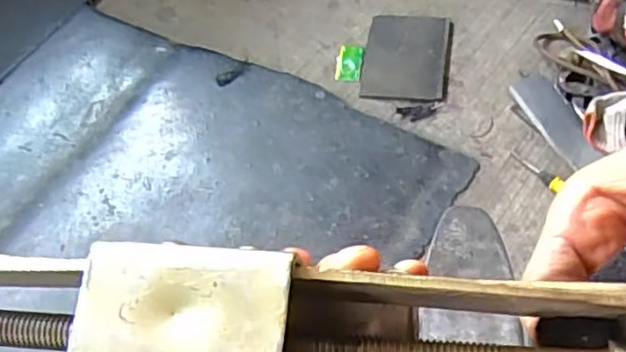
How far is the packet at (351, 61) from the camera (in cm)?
90.4
